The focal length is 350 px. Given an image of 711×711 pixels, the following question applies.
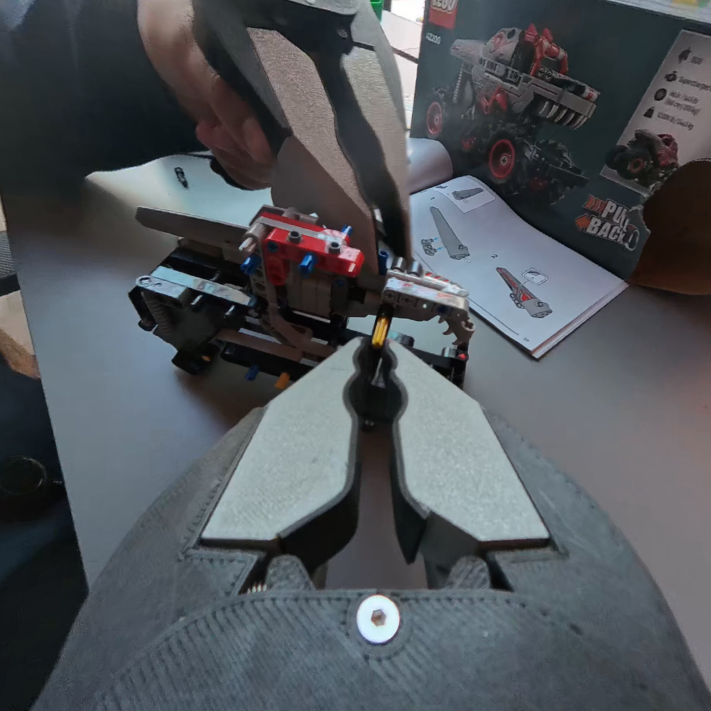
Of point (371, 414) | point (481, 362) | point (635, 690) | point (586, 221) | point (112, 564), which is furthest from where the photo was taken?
point (586, 221)

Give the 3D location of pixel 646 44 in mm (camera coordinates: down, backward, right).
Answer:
(-183, -211, 174)

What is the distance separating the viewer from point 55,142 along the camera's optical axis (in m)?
0.275

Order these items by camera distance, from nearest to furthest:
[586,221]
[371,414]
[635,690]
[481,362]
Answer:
1. [635,690]
2. [371,414]
3. [481,362]
4. [586,221]

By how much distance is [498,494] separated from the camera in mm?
69

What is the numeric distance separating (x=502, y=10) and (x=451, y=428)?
0.332 meters

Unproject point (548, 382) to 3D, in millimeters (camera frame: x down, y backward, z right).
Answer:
(18, -213, 122)

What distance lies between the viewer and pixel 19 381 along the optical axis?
283mm

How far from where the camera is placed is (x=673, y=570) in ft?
0.482

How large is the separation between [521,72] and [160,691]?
0.373 meters

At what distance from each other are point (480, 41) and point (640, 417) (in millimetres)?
304

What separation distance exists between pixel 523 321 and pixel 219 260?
0.642ft

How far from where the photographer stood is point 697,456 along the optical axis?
181 mm

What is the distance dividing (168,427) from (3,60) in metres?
0.249

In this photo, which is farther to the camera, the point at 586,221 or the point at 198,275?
the point at 586,221

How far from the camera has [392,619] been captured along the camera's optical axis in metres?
0.049

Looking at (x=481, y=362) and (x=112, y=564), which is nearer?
(x=112, y=564)

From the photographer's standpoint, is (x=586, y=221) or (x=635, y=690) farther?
(x=586, y=221)

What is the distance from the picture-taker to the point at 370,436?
190 mm

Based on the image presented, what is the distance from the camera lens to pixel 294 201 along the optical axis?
17.3 centimetres

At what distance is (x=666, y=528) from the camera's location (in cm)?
15.8

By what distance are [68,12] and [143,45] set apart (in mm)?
54

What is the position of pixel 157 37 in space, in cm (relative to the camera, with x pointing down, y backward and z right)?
(-15.1, -18.6, -9.3)
